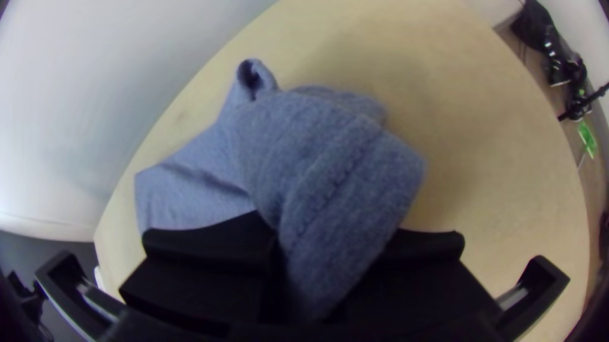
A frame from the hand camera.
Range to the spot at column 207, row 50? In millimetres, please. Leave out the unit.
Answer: 342
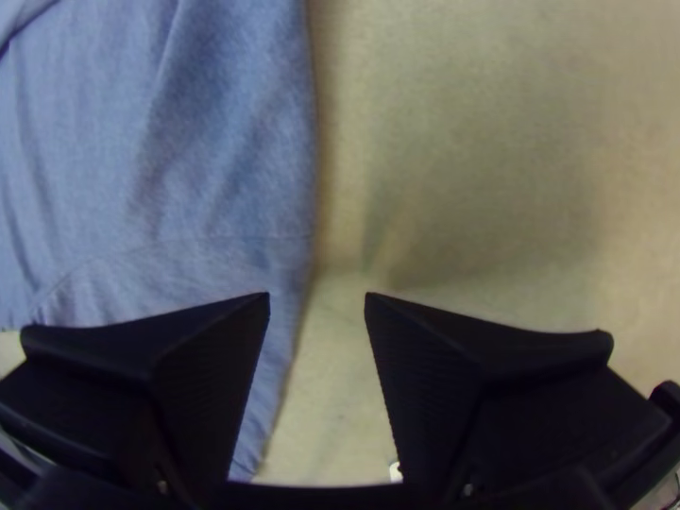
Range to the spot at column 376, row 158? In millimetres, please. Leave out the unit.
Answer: 109
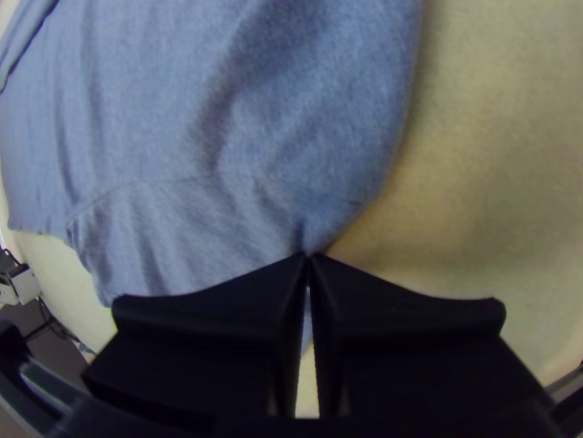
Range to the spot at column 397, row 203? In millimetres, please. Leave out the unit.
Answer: 96
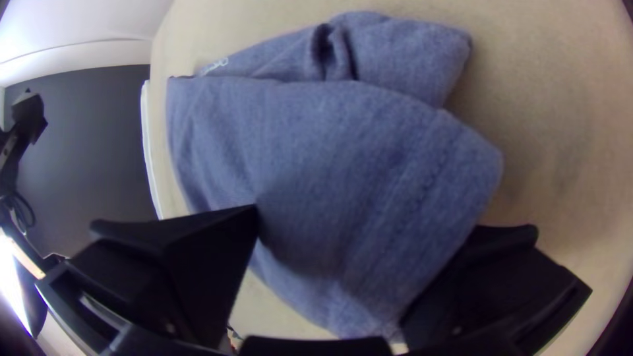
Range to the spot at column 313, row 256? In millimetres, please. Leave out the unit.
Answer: 83
